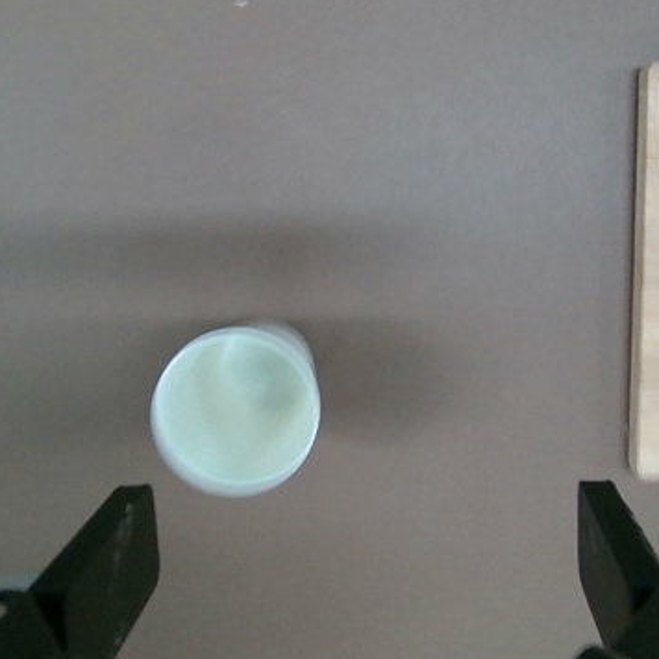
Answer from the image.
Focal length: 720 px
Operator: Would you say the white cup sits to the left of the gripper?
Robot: yes
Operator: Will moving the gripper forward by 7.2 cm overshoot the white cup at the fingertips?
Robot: no
